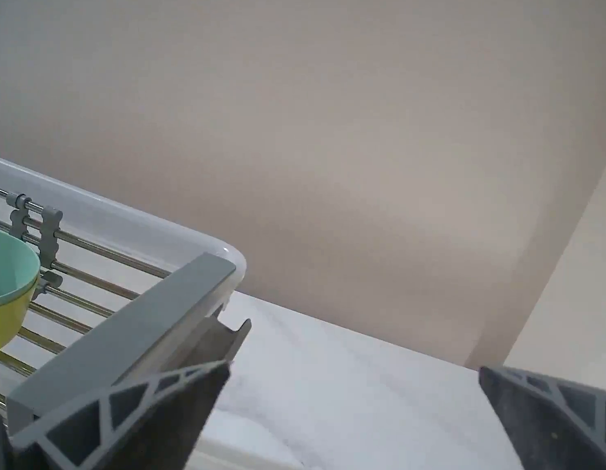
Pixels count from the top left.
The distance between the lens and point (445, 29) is 89.9 centimeters.
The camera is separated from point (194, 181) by 105.7 centimeters.
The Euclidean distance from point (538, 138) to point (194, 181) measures 89.8 centimeters.
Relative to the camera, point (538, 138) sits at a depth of 94.0 centimeters.
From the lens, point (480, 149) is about 96.4 centimeters away.
